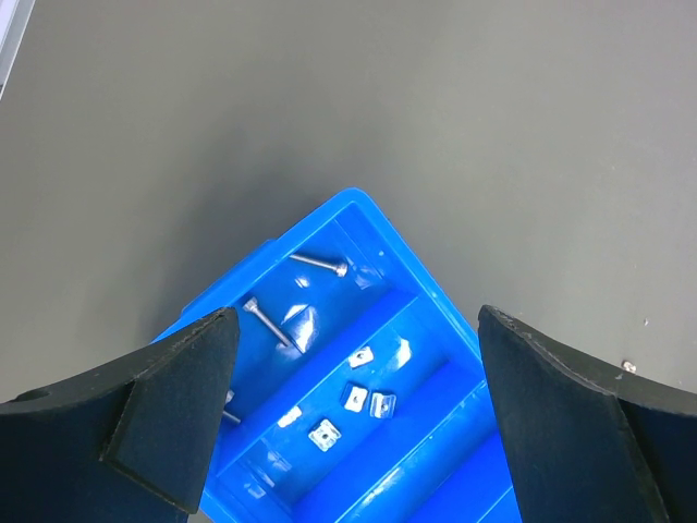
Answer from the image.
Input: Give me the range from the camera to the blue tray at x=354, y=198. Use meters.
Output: About 0.266 m.
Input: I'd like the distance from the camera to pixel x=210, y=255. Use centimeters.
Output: About 32.8 cm.
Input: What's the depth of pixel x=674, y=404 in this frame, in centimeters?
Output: Close to 6.6 cm.
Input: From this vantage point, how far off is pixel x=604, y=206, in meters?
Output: About 0.410 m from the camera.
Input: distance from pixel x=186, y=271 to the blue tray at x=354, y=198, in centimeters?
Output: Around 14.8 cm.
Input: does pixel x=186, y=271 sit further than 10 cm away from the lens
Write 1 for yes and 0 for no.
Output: 1
